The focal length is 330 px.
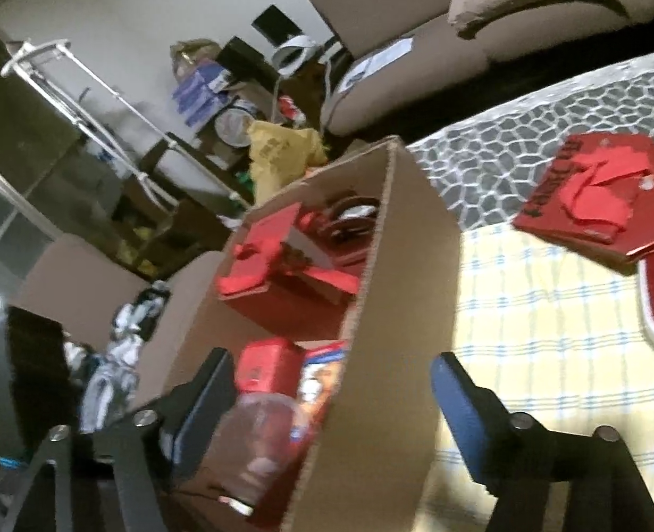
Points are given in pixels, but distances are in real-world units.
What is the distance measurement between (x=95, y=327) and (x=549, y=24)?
1.72 m

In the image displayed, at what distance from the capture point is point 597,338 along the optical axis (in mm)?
183

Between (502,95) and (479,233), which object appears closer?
(479,233)

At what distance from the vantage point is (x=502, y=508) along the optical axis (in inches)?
1.81

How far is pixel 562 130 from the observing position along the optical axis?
312 millimetres

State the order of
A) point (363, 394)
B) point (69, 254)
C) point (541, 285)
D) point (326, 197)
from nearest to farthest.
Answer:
point (363, 394), point (541, 285), point (326, 197), point (69, 254)

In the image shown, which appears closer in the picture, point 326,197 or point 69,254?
point 326,197

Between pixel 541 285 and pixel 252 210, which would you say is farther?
pixel 252 210

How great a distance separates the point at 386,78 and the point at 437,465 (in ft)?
3.30

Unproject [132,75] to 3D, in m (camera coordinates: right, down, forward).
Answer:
(-1.109, -1.072, 1.383)

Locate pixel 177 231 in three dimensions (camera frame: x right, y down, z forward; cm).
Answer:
(-44.8, -10.3, 90.5)

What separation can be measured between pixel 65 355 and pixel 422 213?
11.97 inches

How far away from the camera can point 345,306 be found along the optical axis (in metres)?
0.40

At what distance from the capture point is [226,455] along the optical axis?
256mm

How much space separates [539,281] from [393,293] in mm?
150

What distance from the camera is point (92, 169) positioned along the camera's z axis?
52.34 inches

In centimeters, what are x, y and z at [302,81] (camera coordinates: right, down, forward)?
(-9.0, -66.8, 105.6)

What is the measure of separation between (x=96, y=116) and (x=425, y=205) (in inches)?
69.77

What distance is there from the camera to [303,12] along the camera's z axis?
132.3cm

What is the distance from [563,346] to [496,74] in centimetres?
86.6

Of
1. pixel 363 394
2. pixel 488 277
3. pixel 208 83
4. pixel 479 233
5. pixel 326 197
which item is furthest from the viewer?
pixel 208 83

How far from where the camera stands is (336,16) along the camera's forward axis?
1206 millimetres

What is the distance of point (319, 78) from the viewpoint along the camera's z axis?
3.681 ft
